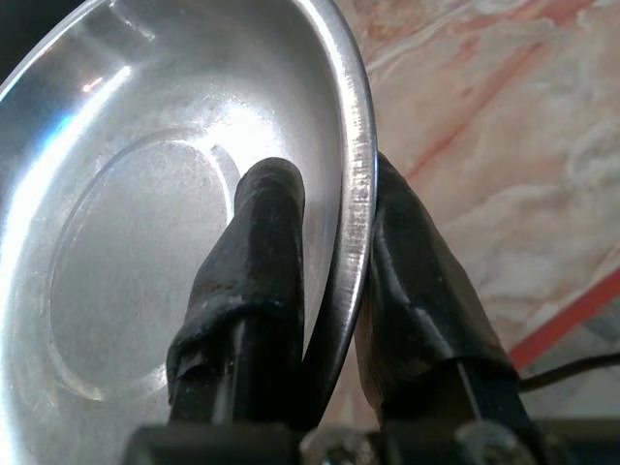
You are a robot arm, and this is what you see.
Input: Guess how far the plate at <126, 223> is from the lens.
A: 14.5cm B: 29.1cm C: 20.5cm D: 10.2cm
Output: A: 14.5cm
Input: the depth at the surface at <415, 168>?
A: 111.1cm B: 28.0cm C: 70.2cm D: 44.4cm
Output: B: 28.0cm
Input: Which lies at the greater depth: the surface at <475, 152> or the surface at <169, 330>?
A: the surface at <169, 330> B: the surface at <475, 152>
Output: B: the surface at <475, 152>
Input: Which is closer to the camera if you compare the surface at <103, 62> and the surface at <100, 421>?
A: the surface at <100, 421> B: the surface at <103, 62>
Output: A: the surface at <100, 421>
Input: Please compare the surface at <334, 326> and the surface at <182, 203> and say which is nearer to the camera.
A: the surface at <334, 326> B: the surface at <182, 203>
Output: A: the surface at <334, 326>
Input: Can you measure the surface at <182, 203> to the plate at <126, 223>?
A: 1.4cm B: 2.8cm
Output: B: 2.8cm
